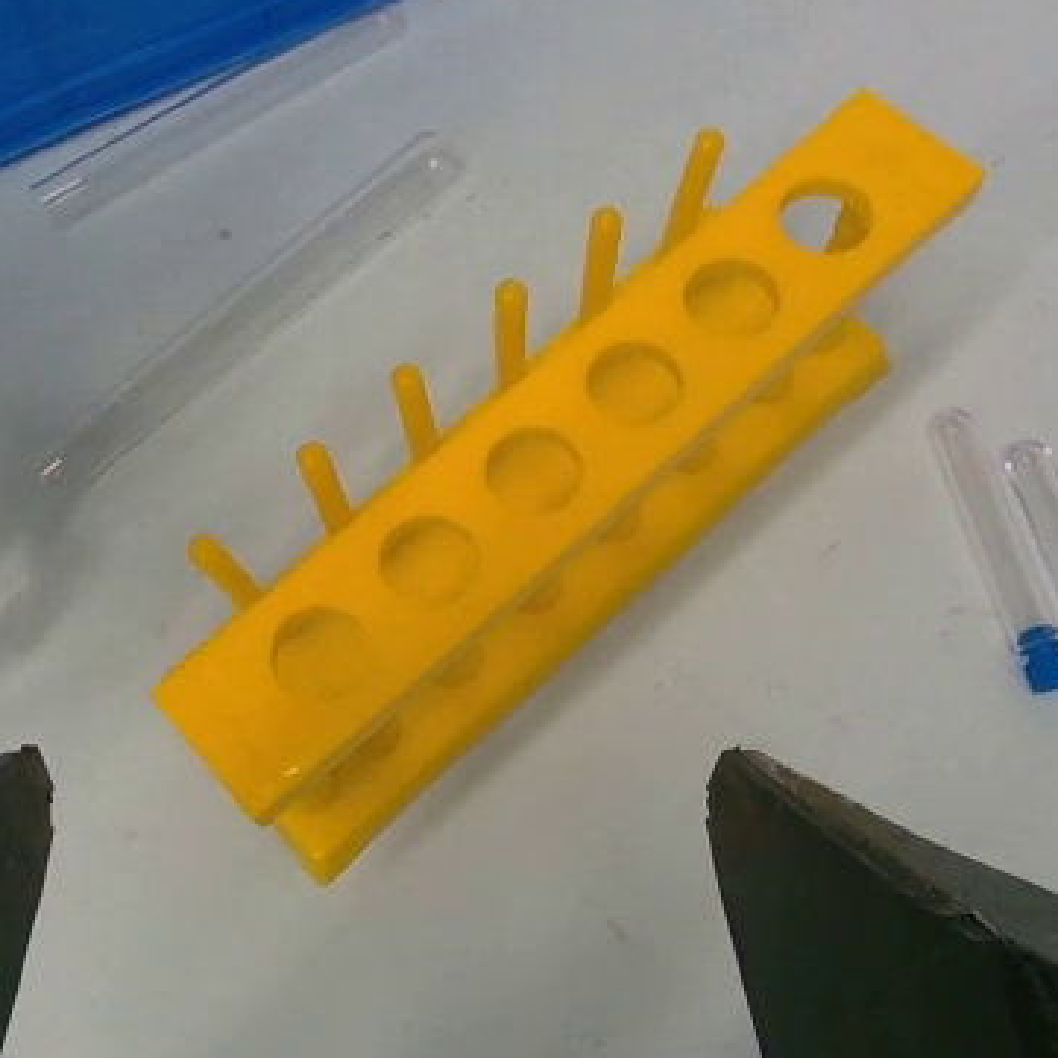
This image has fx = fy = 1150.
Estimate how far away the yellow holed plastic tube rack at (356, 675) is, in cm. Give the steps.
Actual size ≈ 22.7 cm
Opposite edges: (208, 761), (908, 120)
Apparent size = √((908 - 208)² + (761 - 120)²) = 949 px
Distance = focal length · actual size / apparent size = 1150 · 22.7 / 949 = 27.5 cm
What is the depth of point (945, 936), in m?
0.086
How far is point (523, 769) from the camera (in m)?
0.331
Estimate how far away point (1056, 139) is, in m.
0.372
